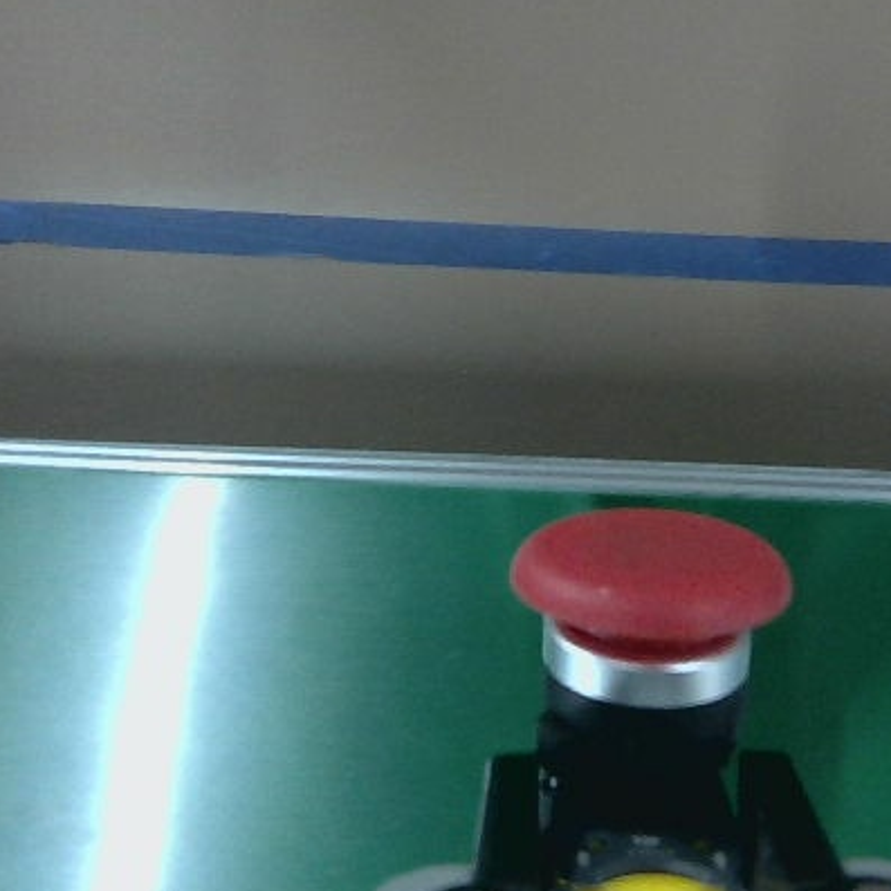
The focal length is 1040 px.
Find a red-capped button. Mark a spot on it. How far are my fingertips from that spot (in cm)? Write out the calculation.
Where the fingertips would meet: at (637, 815), depth ≈ 16.0 cm
Red-capped button: at (643, 584), depth ≈ 14.1 cm
Forward = object depth - fingertip depth = 14.1 - 16.0 = -1.9 cm
Right of the fingertips ≈ -0.1 cm
Down from the fingertips ≈ -3.8 cm
Straight-line distance = √(forward² + right² + down²) = √((-1.9)² + (-0.1)² + (-3.8)²) = 4.2 cm
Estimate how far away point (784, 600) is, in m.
0.148
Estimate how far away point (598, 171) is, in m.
0.240
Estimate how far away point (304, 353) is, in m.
0.248
